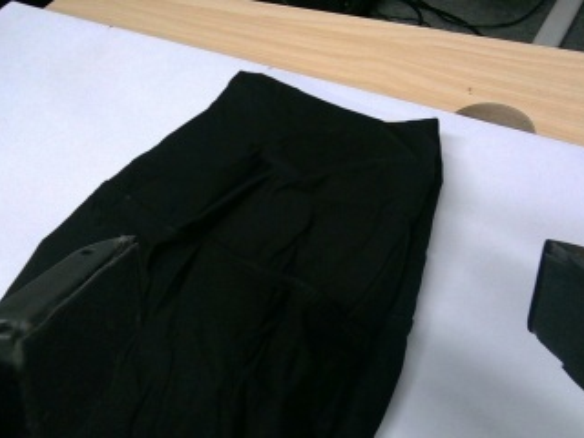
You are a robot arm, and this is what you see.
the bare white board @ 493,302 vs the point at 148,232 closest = The bare white board @ 493,302.
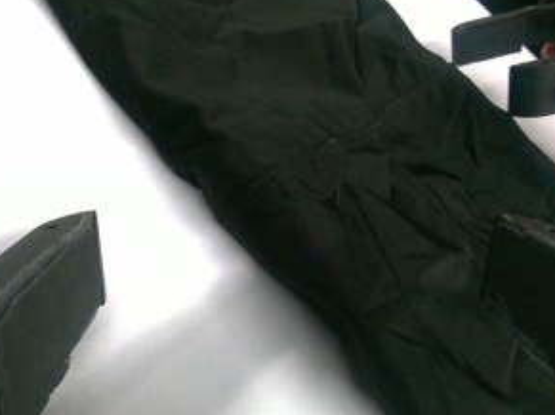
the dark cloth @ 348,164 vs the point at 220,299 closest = The point at 220,299.
